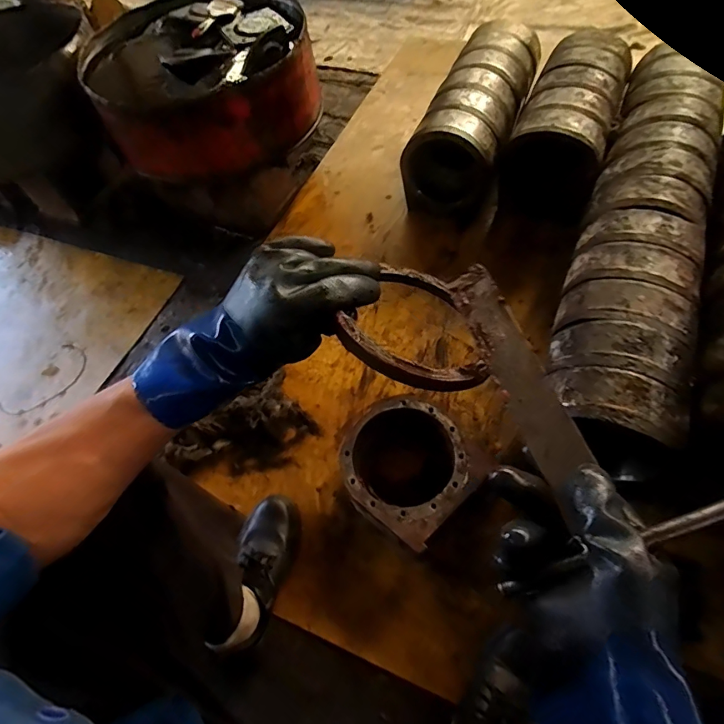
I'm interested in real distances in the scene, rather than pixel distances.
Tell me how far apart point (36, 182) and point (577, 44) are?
1448 mm

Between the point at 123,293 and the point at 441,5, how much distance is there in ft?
5.312

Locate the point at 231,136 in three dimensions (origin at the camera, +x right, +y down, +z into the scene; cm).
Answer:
(-29.4, -50.8, 100.2)

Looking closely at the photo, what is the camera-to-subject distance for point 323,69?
155.2cm

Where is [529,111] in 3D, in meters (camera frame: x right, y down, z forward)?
(0.385, -0.573, 1.019)

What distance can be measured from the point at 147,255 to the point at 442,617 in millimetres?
1127

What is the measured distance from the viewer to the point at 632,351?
2.194 ft

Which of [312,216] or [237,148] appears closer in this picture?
[237,148]

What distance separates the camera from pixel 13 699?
0.263 meters

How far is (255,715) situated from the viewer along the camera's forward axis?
27.52 inches

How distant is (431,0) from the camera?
1749 millimetres

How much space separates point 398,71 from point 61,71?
1000 mm

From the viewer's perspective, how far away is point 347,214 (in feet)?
3.973

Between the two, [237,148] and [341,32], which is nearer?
[237,148]

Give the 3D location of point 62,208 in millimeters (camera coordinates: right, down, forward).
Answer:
(-873, -448, 1297)

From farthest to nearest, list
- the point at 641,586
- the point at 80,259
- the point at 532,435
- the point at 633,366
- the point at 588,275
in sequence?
the point at 80,259, the point at 588,275, the point at 633,366, the point at 532,435, the point at 641,586

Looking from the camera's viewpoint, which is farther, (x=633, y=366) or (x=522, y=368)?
(x=633, y=366)

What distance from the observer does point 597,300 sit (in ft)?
2.434

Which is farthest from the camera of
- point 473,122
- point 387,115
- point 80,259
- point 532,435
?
point 387,115

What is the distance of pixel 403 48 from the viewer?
1571 mm

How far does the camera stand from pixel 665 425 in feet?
2.060

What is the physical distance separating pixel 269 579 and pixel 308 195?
98.6 centimetres

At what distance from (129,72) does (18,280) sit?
0.601 meters
